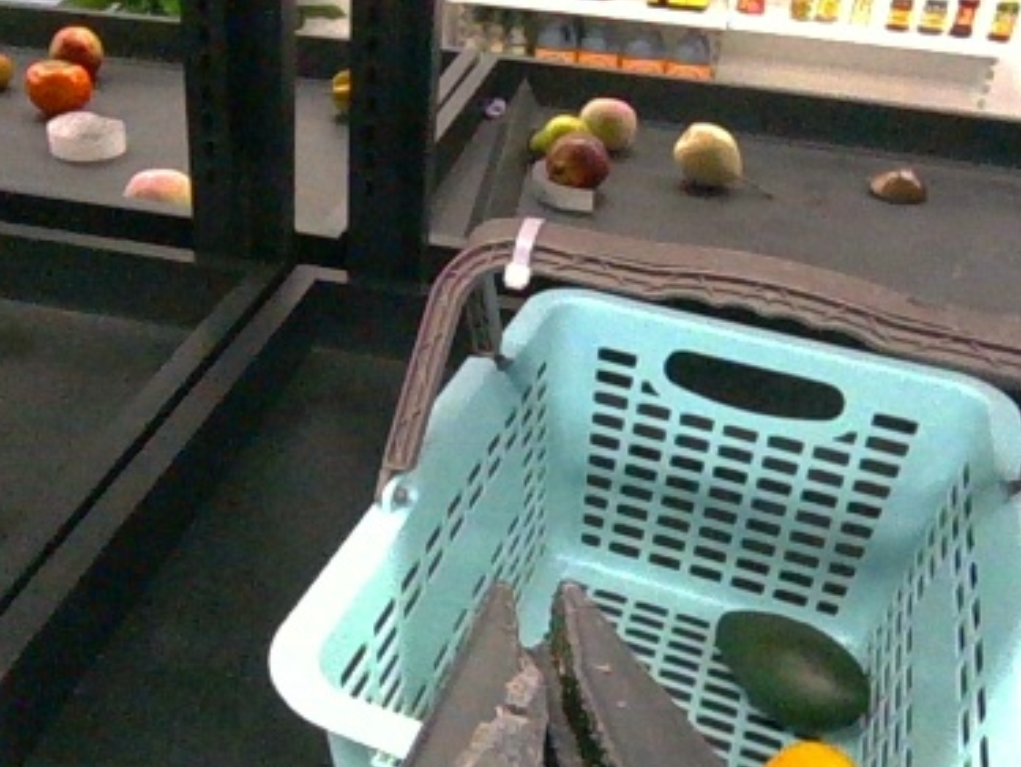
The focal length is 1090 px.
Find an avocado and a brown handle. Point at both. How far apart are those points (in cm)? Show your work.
Avocado: pixel (787, 664), depth ≈ 60.9 cm
Brown handle: pixel (989, 345), depth ≈ 42.3 cm
Offset across the image ≈ 17.3 cm
Depth offset = 60.9 - 42.3 = 18.6 cm
Total distance = √(offset across the image² + depth offset²) = √(17.3² + 18.6²) = 25.4 cm
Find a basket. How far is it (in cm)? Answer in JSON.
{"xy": [686, 465], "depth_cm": 68.5}
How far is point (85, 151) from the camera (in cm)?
138.5
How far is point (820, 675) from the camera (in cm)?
60.0
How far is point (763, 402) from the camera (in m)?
0.67
